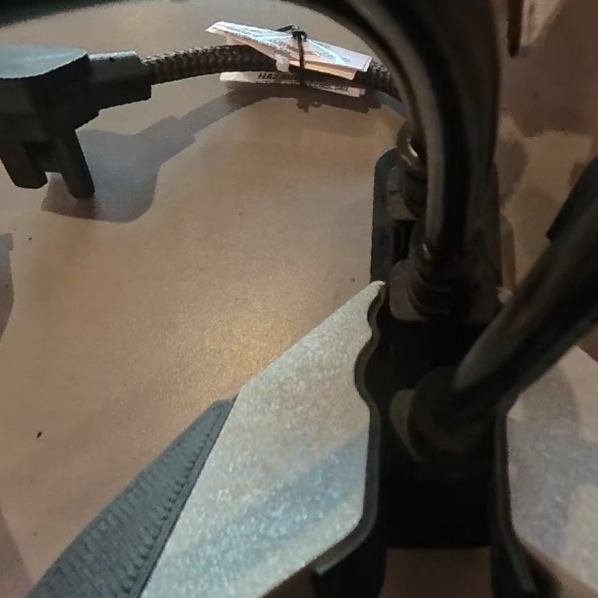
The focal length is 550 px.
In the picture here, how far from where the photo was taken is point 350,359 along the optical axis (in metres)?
0.105

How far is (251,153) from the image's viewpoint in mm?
216

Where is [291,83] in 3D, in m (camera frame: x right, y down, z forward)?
(0.002, -0.080, 0.226)

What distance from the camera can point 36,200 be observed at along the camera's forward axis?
224 mm

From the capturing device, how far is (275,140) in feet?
0.711

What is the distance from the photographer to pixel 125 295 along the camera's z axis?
0.660ft

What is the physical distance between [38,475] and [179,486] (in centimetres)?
11.5

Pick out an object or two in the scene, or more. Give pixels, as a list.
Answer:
- strip (386,213)

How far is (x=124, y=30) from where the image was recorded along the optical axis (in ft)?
0.823

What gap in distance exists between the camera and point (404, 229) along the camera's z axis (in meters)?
0.151

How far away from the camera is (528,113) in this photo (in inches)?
7.88

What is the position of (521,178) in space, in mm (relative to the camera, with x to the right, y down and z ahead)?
(81, -43, 190)
